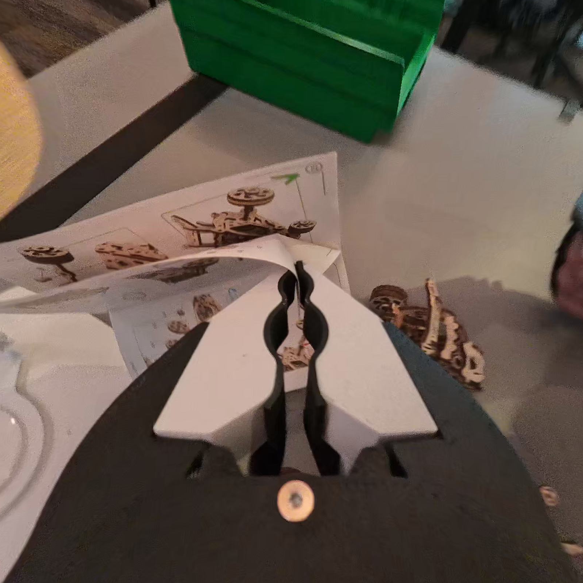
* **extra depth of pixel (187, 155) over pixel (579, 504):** 11 centimetres
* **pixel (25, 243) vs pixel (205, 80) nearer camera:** pixel (25, 243)
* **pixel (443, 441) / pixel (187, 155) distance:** 37 centimetres
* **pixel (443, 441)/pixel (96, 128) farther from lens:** pixel (96, 128)
